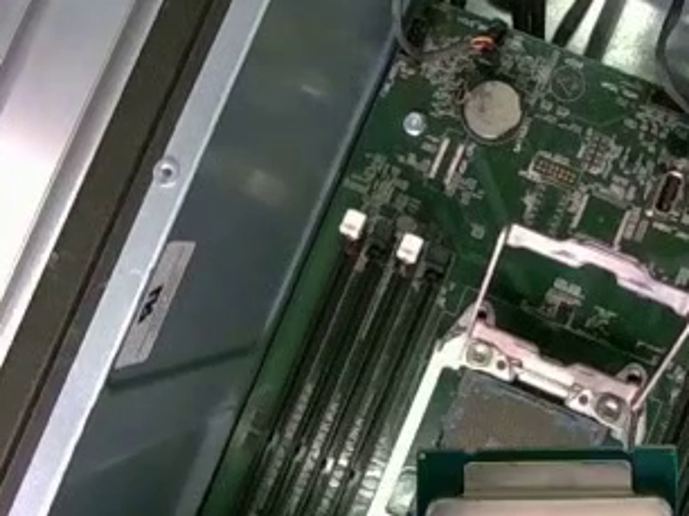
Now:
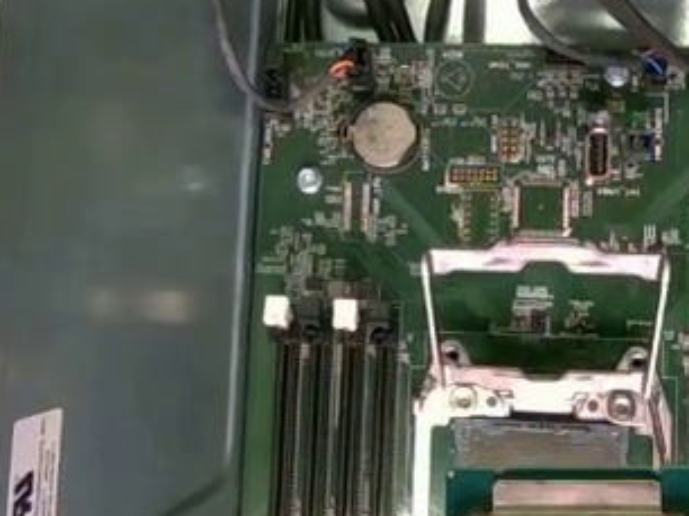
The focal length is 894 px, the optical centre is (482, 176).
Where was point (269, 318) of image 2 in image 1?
[344, 227]
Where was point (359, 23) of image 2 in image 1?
[499, 4]
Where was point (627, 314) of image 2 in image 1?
[639, 335]
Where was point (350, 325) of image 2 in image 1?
[409, 258]
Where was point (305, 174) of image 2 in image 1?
[413, 117]
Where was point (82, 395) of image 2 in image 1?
[209, 238]
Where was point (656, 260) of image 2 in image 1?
out of view
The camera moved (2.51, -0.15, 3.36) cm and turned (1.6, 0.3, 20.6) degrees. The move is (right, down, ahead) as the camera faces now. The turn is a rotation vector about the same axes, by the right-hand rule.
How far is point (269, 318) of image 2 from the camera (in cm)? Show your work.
In image 1: (344, 227)
Lens distortion: small
Corrected for the turn = (344, 227) rotated by (-1.6, -0.3, -20.6) degrees = (370, 298)
Disparity in x = 370 - 269 = 101 px
Pixels from centre = 370 - 482 = -112 px
Depth = (focal length · move right - pixels from centre · move ahead) / disparity = (894 · 2.51 - (-112) · 3.36) / 101 = (2243.94 - (-376.32)) / 101 = 2620.26 / 101 = 25.9 cm
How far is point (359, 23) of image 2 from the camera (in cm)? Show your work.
In image 1: (499, 4)
Lens distortion: small
Corrected for the turn = (499, 4) rotated by (-1.6, -0.3, -20.6) degrees = (437, 35)
Disparity in x = 437 - 359 = 78 px
Pixels from centre = 437 - 482 = -45 px
Depth = (focal length · move right - pixels from centre · move ahead) / disparity = (894 · 2.51 - (-45) · 3.36) / 78 = (2243.94 - (-151.2)) / 78 = 2395.14 / 78 = 30.7 cm
